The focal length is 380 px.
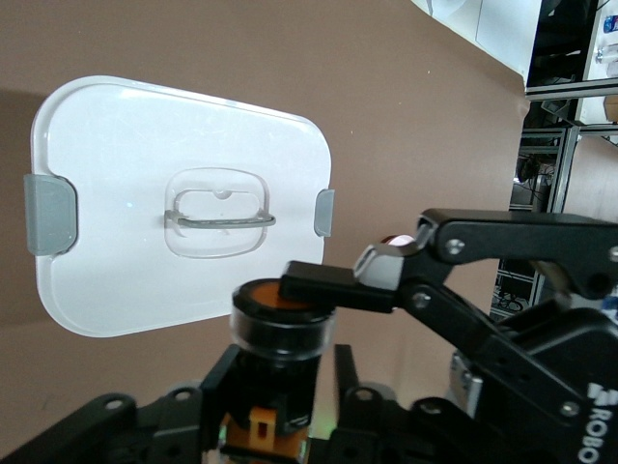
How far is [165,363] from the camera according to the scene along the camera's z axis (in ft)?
1.826

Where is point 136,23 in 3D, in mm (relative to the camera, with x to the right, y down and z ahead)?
(-215, -260, 454)

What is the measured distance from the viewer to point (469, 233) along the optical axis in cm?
13.1

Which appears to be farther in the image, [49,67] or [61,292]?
[49,67]

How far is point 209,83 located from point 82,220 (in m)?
0.295

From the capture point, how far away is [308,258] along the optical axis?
0.507 metres

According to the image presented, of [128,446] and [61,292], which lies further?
[61,292]

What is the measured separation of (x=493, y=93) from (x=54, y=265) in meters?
1.184

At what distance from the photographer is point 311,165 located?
1.577 feet

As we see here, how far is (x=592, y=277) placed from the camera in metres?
0.132

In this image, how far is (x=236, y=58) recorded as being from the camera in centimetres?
54.7

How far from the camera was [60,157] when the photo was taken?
0.299 metres

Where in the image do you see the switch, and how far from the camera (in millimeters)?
(281, 329), 113 millimeters

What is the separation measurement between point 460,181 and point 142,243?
3.041 ft

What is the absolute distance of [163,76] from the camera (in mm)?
484

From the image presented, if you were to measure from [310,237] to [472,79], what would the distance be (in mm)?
795

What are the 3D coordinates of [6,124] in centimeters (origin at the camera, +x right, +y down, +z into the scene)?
(-32.2, -11.8, 39.1)
